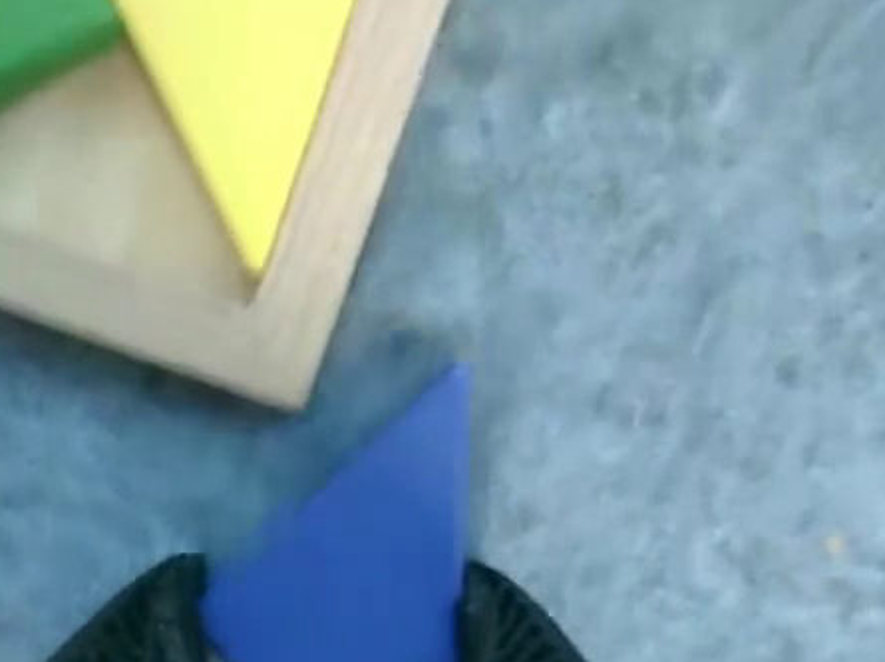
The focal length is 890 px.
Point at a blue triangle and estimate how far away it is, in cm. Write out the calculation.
Location: (333, 615)
Edge pixels: (205, 610), (453, 620)
Size in pixels = √((453 - 205)² + (620 - 610)²) = 248 px
True size ≈ 3.1 cm
Depth = focal length × true size / size in pixels = 890 × 3.1 / 248 = 11.1 cm
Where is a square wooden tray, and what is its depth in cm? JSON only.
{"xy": [68, 215], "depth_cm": 11.1}
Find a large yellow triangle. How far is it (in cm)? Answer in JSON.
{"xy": [235, 28], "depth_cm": 10.2}
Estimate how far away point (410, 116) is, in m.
0.111
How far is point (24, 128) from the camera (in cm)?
11.0
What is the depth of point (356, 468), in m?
0.109
